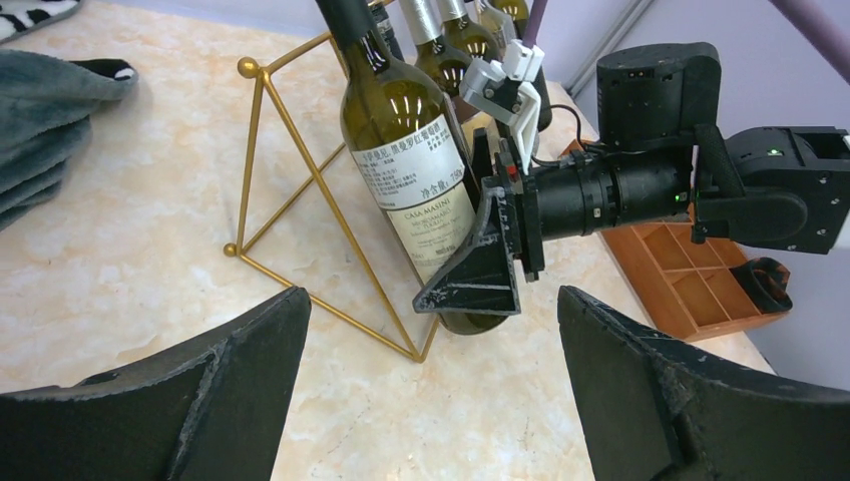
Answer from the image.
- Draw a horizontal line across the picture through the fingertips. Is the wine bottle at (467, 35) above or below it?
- above
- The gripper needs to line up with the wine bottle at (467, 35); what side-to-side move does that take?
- 3.9 cm to the right
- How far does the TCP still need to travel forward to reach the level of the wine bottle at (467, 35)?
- 40.8 cm
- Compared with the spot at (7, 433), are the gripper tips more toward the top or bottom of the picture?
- top
